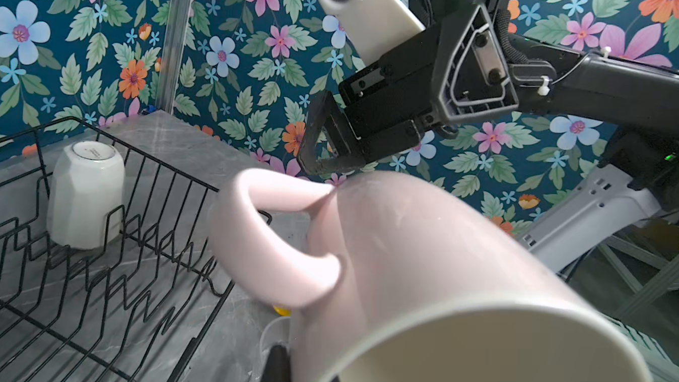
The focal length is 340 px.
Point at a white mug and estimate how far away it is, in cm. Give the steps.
Location: (88, 170)
Endpoints: (82, 248), (90, 140)
Apparent size = √((90 − 82)² + (248 − 140)²) = 108 px
True size ≈ 12.7 cm
Distance = focal length × true size / apparent size = 340 × 12.7 / 108 = 40.0 cm
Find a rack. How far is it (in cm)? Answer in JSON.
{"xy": [18, 346], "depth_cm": 34.5}
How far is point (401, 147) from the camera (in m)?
0.265
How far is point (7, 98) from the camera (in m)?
0.529
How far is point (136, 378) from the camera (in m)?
0.361
